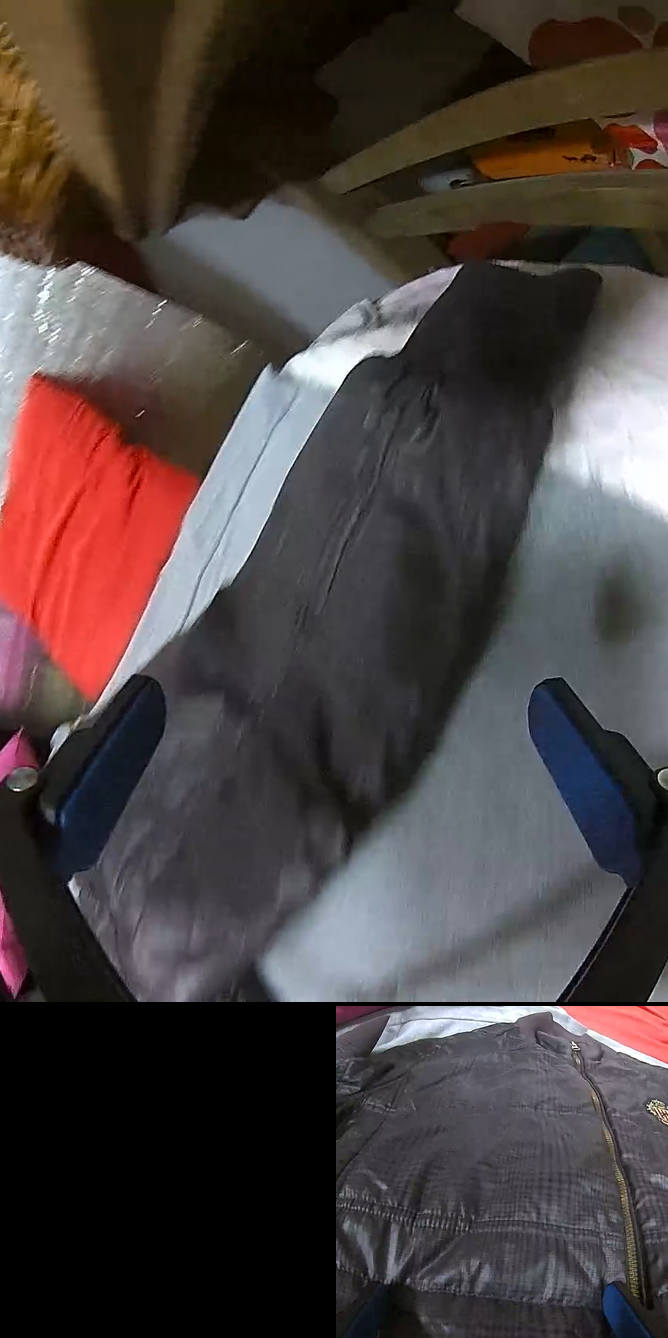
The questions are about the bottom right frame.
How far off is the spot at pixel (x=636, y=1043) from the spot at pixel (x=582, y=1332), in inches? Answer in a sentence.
A string stretched from the spot at pixel (x=582, y=1332) to the spot at pixel (x=636, y=1043) would measure 27.2 in.
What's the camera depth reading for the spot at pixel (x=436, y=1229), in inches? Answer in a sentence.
The distance from the camera to the spot at pixel (x=436, y=1229) is 4.6 in.
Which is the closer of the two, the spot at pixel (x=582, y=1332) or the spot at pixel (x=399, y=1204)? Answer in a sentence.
The spot at pixel (x=582, y=1332) and the spot at pixel (x=399, y=1204) differ in depth, and the closer of them is the spot at pixel (x=582, y=1332).
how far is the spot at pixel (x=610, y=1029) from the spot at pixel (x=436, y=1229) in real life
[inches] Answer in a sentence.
The 3D distance between the spot at pixel (x=436, y=1229) and the spot at pixel (x=610, y=1029) comes to 26.1 in.
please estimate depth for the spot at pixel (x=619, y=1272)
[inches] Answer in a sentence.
In camera coordinates, the spot at pixel (x=619, y=1272) has a depth of 4.1 in.
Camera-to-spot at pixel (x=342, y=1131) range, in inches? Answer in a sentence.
By my estimate, the spot at pixel (x=342, y=1131) is 6.0 in from the camera.
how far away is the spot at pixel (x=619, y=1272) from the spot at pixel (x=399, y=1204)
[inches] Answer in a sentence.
Taking depth into account, the spot at pixel (x=399, y=1204) and the spot at pixel (x=619, y=1272) are 4.6 in apart.
